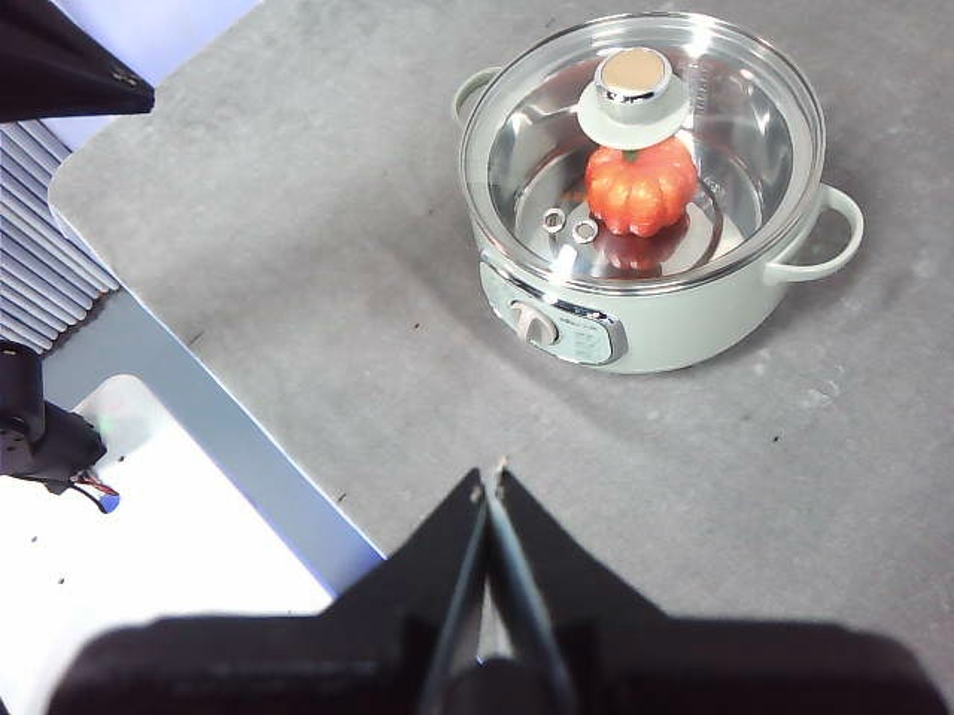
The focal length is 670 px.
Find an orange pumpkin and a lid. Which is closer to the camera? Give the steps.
Orange pumpkin: at (641, 189), depth ≈ 47.4 cm
Lid: at (628, 82), depth ≈ 40.4 cm
Compare the depths: 40.4 < 47.4
Closer to the camera: lid
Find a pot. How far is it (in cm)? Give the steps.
Position in the image: (604, 301)
Endpoints: (481, 254), (823, 122)
Size in pixels = √((823 - 481)² + (254 - 122)²) = 367 px
Real size ≈ 23.3 cm
Depth = focal length × real size / size in pixels = 670 × 23.3 / 367 = 42.5 cm
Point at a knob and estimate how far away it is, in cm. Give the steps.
Position in the image: (534, 328)
Endpoints: (513, 315), (557, 337)
Size in pixels = √((557 - 513)² + (337 - 315)²) = 49 px
Real size ≈ 3.4 cm
Depth = focal length × real size / size in pixels = 670 × 3.4 / 49 = 46.5 cm
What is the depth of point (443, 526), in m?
0.102
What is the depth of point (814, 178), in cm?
41.6
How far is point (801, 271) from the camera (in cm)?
40.7
